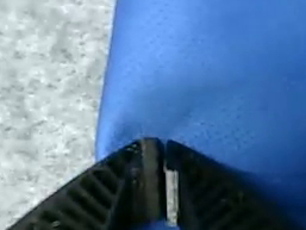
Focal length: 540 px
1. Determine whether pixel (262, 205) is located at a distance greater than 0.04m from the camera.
Yes
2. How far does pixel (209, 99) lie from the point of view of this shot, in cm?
11.5cm
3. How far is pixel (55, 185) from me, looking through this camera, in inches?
4.6in
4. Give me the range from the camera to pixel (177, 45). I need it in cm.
11.2cm
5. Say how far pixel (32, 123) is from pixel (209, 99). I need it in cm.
3.8cm
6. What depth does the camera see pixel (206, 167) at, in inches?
4.4in
